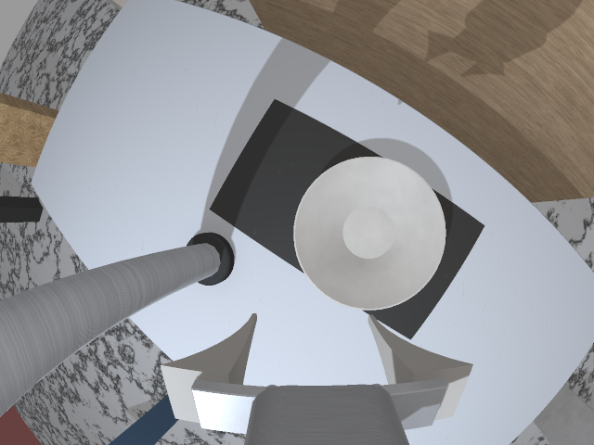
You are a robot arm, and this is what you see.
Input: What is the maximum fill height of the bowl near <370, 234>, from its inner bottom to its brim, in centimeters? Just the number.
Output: 5.1
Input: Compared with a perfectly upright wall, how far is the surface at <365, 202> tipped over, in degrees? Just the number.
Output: 55
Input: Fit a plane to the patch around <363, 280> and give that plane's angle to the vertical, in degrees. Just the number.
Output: 52
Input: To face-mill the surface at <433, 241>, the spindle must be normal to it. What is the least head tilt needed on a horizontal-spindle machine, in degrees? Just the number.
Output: 50
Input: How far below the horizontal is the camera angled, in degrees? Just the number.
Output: 79
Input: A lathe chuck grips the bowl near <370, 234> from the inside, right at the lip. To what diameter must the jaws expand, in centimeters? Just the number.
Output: 20.7
